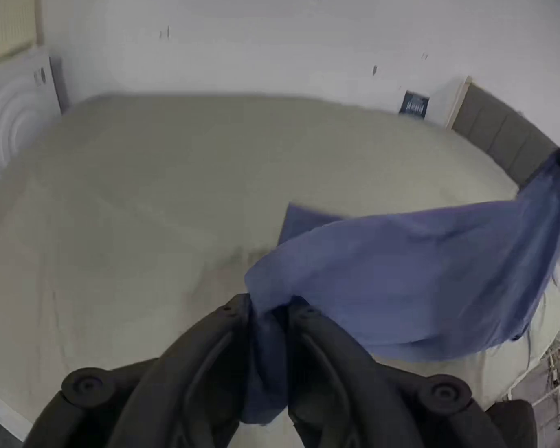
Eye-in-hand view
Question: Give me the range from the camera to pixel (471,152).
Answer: Pixel (471,152) sits about 806 millimetres away.

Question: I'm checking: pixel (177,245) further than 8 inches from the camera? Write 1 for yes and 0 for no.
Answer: 1

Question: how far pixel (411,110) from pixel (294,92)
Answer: Estimated: 671 millimetres.

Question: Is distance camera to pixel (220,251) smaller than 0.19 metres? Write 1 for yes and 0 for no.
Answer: 0

